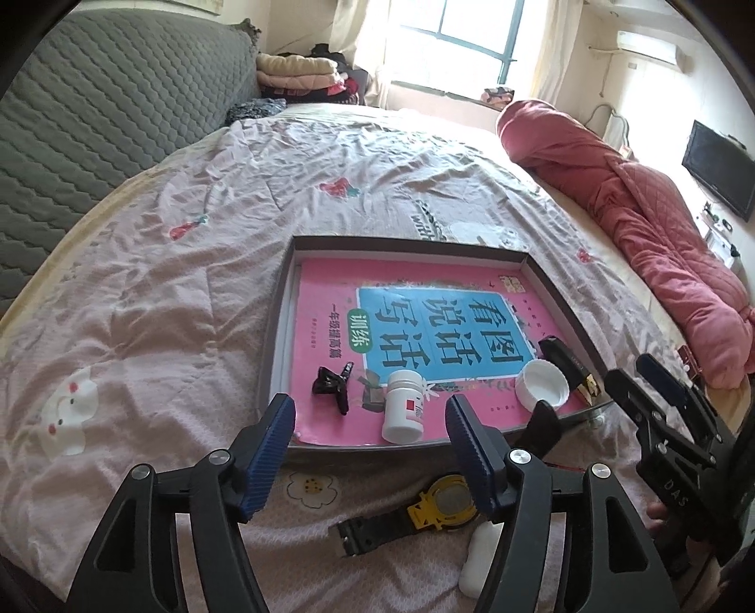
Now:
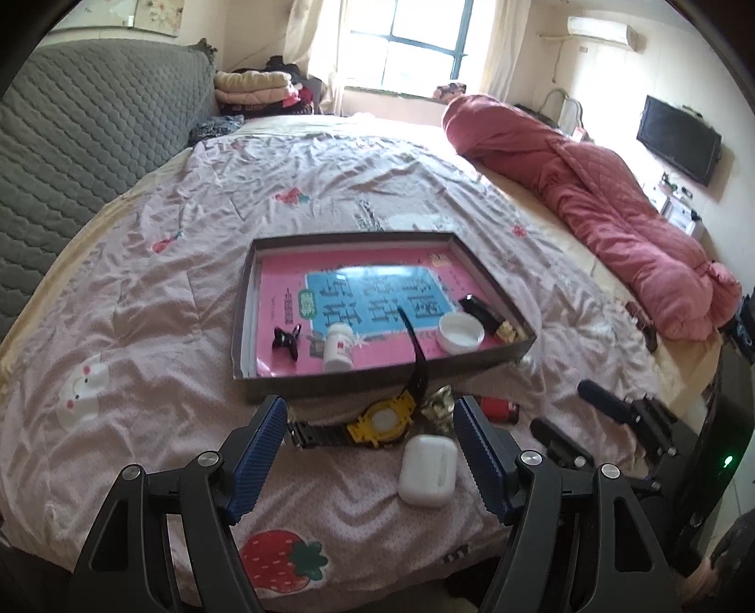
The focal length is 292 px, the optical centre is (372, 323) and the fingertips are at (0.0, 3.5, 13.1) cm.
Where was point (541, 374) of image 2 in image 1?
[615, 438]
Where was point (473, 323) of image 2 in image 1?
[557, 375]
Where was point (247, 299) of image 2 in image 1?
[281, 315]
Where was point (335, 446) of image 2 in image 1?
[394, 540]
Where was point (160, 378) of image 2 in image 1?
[160, 417]
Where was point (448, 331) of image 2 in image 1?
[530, 383]
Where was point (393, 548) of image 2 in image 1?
out of view
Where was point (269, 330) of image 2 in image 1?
[309, 364]
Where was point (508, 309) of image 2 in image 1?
[589, 357]
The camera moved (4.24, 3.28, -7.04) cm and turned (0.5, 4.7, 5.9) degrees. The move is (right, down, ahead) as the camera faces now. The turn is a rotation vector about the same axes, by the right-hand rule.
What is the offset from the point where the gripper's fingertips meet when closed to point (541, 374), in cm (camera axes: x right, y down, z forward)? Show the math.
In image 1: (615, 438)
Lens distortion: too large to triangulate
Depth by eye ≈ 28.1 cm
Right of the camera ≈ 18.7 cm
Down from the camera ≈ 5.7 cm
From the fingertips = (right, down, depth) - fingertips = (18.7, 5.7, 28.1) - (0.0, 3.5, 13.1) = (18.7, 2.2, 15.0) cm
Would the fingertips close on that exact spot? no
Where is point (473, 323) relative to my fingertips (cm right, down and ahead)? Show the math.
In image 1: (557, 375)
Lens distortion: too large to triangulate
Depth by eye ≈ 30.6 cm
Right of the camera ≈ 11.0 cm
Down from the camera ≈ 0.1 cm
From the fingertips = (right, down, depth) - fingertips = (11.0, 0.1, 30.6) - (0.0, 3.5, 13.1) = (11.0, -3.4, 17.5) cm
Would the fingertips close on that exact spot? no
